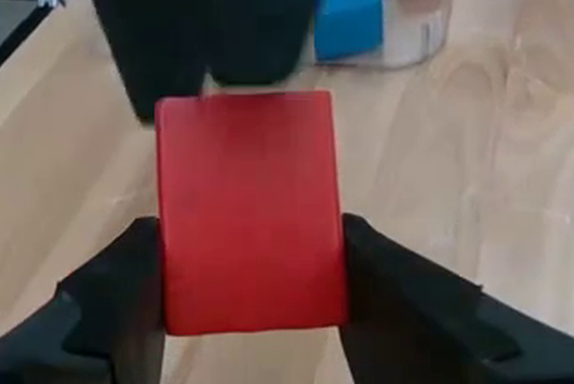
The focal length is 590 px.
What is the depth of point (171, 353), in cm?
23.7
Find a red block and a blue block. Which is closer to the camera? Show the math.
Red block: at (247, 186), depth ≈ 9.7 cm
Blue block: at (349, 19), depth ≈ 31.8 cm
Compare the depths: 9.7 < 31.8
Answer: red block
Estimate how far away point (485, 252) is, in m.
0.233
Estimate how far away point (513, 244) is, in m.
0.233
